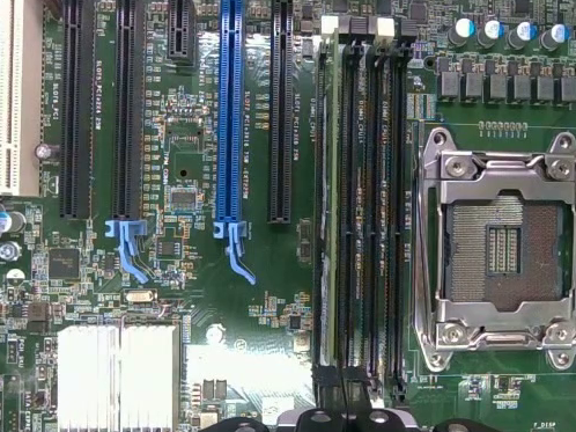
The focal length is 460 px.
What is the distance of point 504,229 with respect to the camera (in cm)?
18.8

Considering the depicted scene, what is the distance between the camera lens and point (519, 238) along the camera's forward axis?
188mm

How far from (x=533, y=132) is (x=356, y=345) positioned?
0.120 m

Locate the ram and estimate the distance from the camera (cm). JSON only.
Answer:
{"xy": [326, 207], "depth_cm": 19.0}

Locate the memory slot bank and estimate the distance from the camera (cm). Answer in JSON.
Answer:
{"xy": [370, 207], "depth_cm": 18.9}

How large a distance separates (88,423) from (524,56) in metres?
0.237

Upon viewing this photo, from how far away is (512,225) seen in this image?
188 mm

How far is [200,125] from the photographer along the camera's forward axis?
0.628ft

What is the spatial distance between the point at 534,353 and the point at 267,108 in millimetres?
156

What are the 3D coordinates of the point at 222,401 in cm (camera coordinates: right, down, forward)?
(-2.7, 7.7, 19.2)

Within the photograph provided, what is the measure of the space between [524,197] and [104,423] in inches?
7.61

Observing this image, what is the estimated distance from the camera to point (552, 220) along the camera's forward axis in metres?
0.188

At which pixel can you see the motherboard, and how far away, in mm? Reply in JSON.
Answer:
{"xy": [193, 310], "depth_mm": 191}

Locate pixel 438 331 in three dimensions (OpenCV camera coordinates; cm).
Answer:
(6.3, 4.9, 18.7)

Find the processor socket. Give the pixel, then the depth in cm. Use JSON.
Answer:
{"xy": [510, 236], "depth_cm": 18.8}

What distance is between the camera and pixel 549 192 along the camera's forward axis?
0.184m

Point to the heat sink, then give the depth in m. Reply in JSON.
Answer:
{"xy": [119, 379], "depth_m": 0.184}

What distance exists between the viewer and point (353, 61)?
0.608ft

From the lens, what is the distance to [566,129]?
7.52 inches
